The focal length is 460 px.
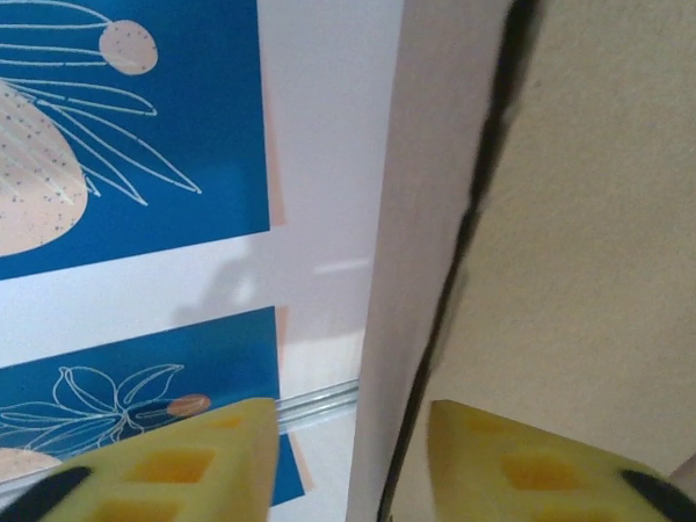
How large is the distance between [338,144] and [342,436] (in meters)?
0.511

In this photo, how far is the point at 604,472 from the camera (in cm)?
6.4

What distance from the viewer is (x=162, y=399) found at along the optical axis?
24.30 inches

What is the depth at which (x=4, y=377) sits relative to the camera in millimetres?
484

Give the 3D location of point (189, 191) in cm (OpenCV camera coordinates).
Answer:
(-13.9, -6.1, 39.9)

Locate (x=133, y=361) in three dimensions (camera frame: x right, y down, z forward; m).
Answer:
(-0.254, 0.119, 0.537)

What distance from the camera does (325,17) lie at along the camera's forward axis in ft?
1.094

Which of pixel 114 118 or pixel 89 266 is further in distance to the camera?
pixel 89 266

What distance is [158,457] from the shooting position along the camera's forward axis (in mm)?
70

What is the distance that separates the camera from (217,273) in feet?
1.580

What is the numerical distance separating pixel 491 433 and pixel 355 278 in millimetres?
495

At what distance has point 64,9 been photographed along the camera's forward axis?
276 millimetres

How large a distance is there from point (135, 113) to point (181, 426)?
0.320 metres

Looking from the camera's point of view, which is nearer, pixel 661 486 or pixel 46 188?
pixel 661 486

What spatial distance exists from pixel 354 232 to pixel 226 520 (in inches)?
17.81

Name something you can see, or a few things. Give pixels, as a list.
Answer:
- brown panel [603, 215]

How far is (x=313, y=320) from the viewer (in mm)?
606

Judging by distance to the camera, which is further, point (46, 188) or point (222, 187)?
point (222, 187)
